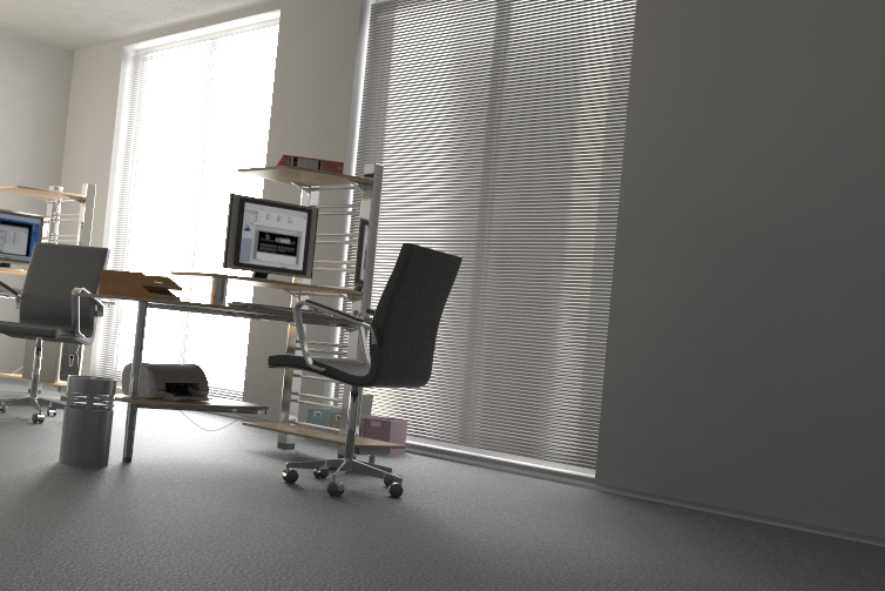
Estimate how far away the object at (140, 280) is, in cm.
483.7
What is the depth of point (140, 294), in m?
4.805
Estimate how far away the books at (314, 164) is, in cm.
549.4
